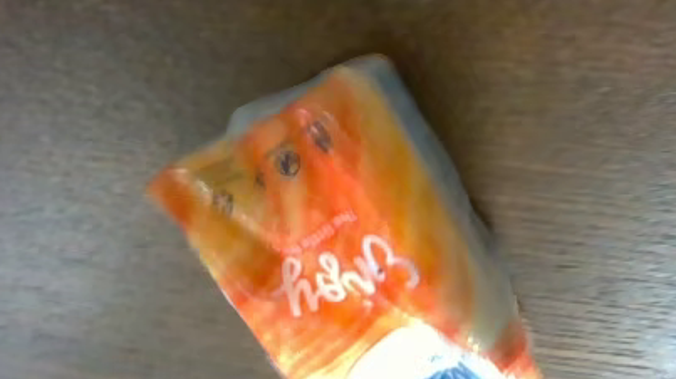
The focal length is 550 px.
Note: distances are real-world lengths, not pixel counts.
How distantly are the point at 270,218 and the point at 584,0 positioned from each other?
0.239 ft

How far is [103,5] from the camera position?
13.1 centimetres

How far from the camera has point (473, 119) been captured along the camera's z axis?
0.114 meters

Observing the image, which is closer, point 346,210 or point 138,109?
point 346,210

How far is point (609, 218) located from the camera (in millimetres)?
112

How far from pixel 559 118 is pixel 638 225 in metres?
0.030

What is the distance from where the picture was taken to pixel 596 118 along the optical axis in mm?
106

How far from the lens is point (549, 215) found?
0.382ft

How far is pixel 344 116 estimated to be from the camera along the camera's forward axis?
0.102 m

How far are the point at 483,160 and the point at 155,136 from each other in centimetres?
7.9

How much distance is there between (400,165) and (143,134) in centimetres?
7.0

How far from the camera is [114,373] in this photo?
0.177 meters

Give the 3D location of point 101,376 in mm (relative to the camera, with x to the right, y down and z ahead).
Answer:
(-74, 59, 179)

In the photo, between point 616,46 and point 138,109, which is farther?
point 138,109

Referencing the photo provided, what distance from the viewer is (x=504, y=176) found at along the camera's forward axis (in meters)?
0.117

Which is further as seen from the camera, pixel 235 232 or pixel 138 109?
pixel 138 109

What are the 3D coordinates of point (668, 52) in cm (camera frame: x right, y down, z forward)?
(6.3, -2.6, 9.8)
